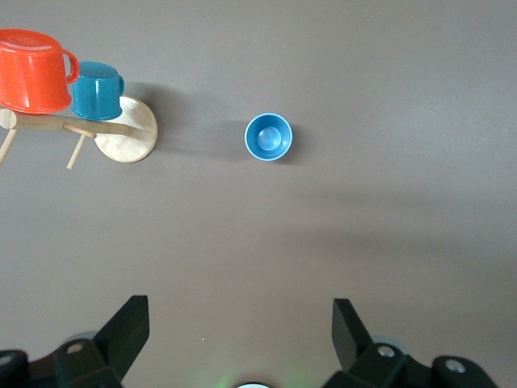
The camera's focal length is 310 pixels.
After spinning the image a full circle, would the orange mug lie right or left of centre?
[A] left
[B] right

[A]

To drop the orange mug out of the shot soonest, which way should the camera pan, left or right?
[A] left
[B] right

[B]

